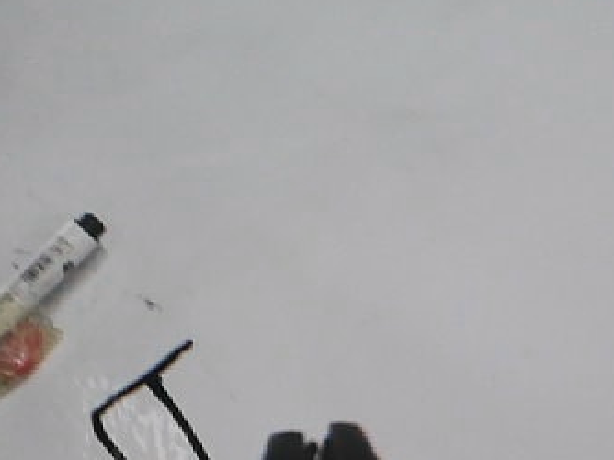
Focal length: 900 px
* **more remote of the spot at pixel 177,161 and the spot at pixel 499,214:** The spot at pixel 177,161
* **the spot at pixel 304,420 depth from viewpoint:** 14.3 inches
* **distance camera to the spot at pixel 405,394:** 13.9 inches
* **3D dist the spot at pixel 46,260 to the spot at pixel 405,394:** 7.4 inches
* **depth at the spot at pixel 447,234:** 14.9 inches
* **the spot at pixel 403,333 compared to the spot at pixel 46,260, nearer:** The spot at pixel 403,333
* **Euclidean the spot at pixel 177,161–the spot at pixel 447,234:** 5.7 inches
